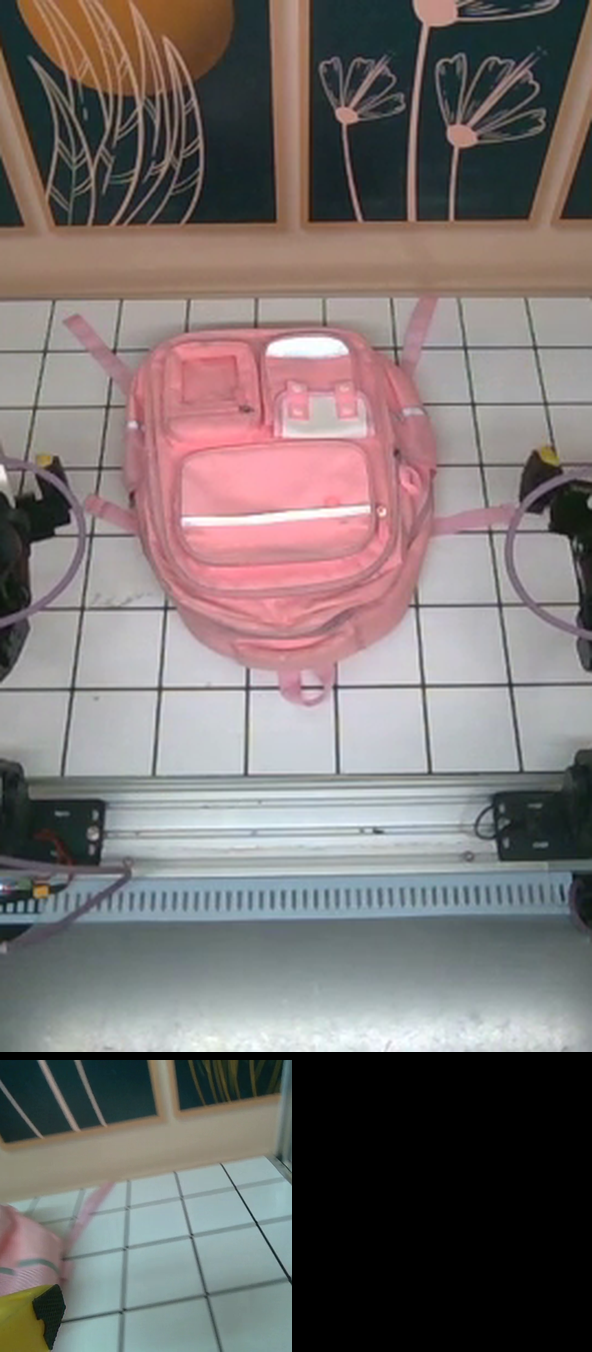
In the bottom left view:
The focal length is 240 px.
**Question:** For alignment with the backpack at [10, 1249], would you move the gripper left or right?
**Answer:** left

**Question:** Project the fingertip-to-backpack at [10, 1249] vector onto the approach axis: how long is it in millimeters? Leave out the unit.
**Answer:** 171

